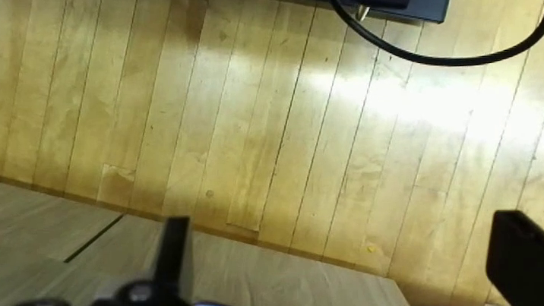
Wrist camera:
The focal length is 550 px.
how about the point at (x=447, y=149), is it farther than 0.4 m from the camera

Yes

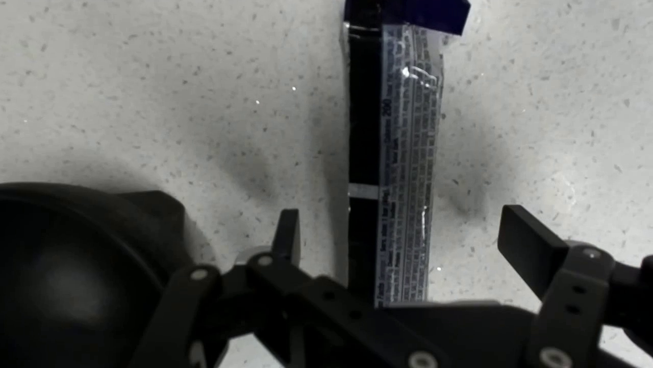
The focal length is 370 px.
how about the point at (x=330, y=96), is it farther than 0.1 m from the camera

Yes

